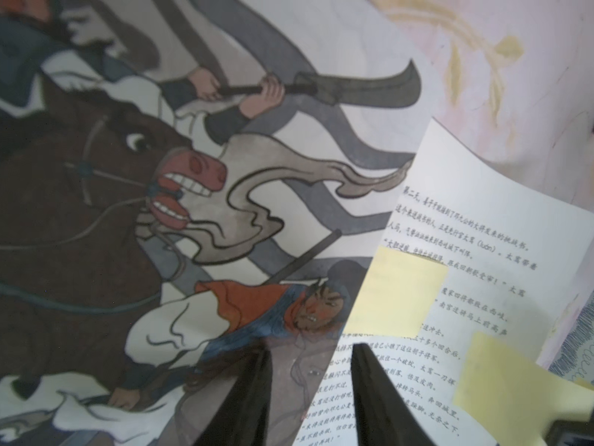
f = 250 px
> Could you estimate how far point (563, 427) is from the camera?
It's about 0.125 meters away.
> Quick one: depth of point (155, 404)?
Looks like 0.083 meters.
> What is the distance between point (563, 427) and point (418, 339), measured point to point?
Looks like 0.078 meters.
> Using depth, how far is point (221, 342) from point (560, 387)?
That's roughly 0.177 meters.
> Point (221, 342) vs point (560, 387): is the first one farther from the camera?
no
